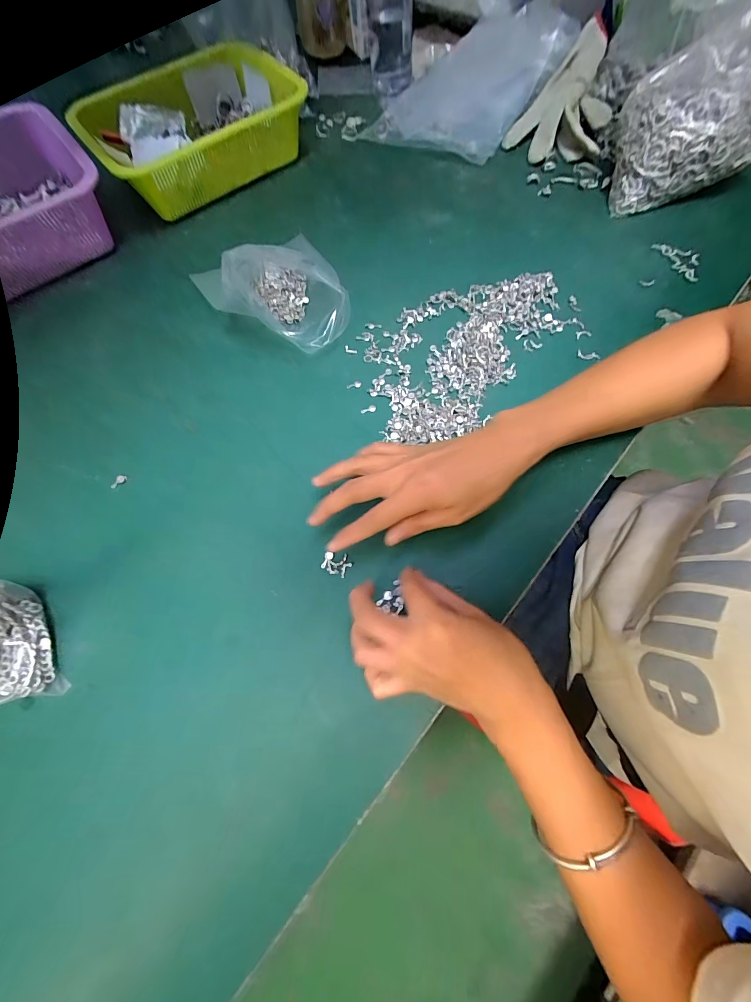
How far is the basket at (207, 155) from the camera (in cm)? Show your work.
Opposite edges: (107, 171), (298, 75)
Physical size ≈ 28.8 cm
Apparent size = √((298 - 107)² + (171 - 75)²) = 214 px
Focal length ≈ 360 px
Depth = focal length · physical size / apparent size = 360 · 28.8 / 214 = 48.4 cm
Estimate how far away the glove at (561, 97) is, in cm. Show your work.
Opposite edges: (603, 13), (504, 150)
Physical size ≈ 22.1 cm
Apparent size = √((603 - 504)² + (150 - 13)²) = 169 px
Depth = focal length · physical size / apparent size = 360 · 22.1 / 169 = 47.1 cm
